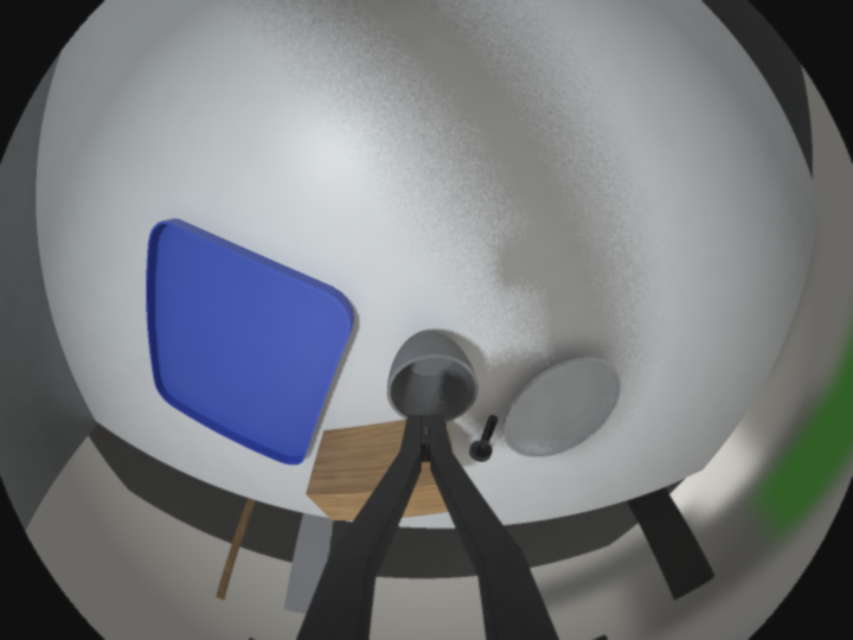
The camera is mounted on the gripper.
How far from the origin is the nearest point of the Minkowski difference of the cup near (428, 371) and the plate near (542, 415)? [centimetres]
6.0

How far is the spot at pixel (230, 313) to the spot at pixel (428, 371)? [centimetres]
17.5

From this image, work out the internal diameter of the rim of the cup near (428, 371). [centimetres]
5.5

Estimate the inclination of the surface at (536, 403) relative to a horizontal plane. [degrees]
0

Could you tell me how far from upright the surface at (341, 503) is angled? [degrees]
90

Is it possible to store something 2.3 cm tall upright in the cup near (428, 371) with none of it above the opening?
yep

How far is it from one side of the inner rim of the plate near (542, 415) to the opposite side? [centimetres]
12.8

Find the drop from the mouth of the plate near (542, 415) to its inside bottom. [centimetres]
1.5

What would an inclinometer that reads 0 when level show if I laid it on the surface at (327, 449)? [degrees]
90

